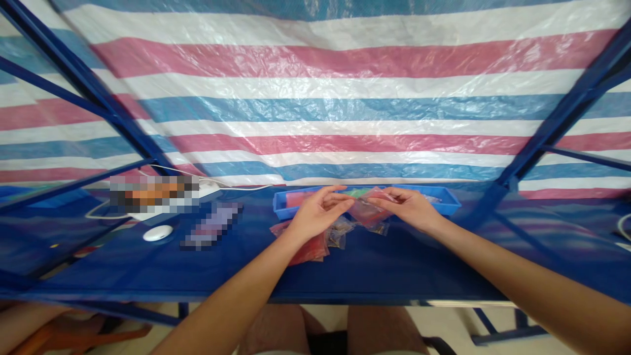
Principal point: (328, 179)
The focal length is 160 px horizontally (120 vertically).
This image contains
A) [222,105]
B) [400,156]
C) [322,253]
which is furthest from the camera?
[400,156]

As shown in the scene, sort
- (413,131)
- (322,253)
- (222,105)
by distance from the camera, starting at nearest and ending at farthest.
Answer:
(322,253) < (222,105) < (413,131)

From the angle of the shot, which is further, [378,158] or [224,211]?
[378,158]

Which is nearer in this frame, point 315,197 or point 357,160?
point 315,197

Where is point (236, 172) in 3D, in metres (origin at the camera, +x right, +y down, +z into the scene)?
(-0.355, -0.038, 0.619)

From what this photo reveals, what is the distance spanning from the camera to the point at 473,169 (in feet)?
1.821

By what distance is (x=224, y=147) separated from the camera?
21.73 inches

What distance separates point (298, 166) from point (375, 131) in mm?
302

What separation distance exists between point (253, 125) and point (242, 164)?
20.6 cm

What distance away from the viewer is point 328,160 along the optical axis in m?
0.558

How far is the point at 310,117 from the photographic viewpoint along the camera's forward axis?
0.471 m

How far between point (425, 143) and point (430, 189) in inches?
8.46

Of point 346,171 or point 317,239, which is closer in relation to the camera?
point 317,239

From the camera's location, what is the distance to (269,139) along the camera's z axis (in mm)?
505

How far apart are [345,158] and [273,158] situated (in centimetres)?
24.0

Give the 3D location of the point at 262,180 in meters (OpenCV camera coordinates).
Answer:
(-0.264, 0.004, 0.634)

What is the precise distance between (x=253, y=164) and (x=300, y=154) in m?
0.186

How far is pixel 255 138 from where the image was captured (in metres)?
0.477

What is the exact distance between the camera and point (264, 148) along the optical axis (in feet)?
1.642

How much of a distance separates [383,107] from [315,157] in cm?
28.3

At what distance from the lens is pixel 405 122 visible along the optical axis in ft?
1.630

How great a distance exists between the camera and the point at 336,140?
52.2 centimetres

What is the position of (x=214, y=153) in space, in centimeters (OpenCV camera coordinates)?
(-40.6, -12.2, 57.1)
